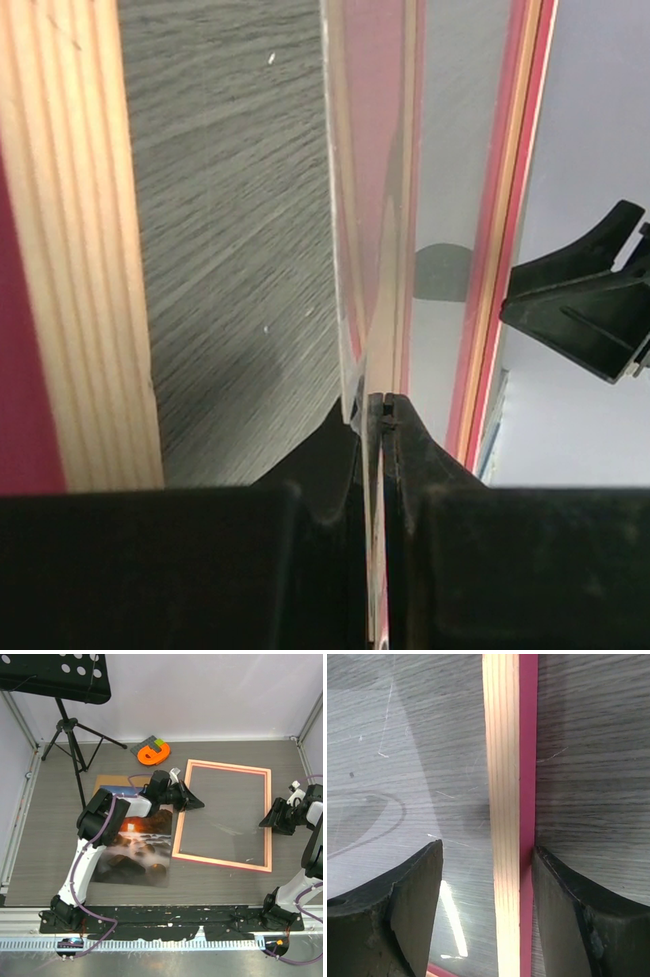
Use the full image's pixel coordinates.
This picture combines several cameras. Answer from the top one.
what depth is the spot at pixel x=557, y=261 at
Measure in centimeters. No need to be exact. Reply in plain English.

The estimated depth of the spot at pixel x=557, y=261 from the camera is 37 centimeters.

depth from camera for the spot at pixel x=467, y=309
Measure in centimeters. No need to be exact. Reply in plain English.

In this image, the depth of the spot at pixel x=467, y=309 is roughly 35 centimeters.

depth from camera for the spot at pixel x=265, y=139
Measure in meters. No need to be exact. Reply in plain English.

Seen from the camera, the spot at pixel x=265, y=139 lies at a depth of 0.12 meters.

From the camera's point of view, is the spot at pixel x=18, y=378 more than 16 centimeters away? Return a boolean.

False

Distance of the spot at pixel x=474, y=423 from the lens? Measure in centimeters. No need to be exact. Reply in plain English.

The camera is separated from the spot at pixel x=474, y=423 by 40 centimeters.

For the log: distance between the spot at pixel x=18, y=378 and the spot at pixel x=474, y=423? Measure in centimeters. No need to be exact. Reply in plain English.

The estimated distance from the spot at pixel x=474, y=423 to the spot at pixel x=18, y=378 is 37 centimeters.

